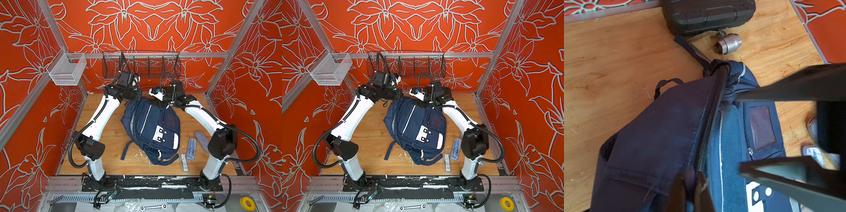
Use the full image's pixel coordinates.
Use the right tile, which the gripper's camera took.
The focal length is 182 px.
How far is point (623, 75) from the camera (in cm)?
41.9
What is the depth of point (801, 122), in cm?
50.2
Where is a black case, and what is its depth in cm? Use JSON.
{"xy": [705, 1], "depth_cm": 45.5}
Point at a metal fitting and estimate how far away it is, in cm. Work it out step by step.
Location: (728, 43)
Edge pixels: (715, 49), (741, 39)
Apparent size = sqrt((741 - 715)^2 + (49 - 39)^2) = 28 px
Actual size: about 7.2 cm
Distance = focal length * actual size / apparent size = 182 * 7.2 / 28 = 46.8 cm
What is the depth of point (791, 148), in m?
0.471
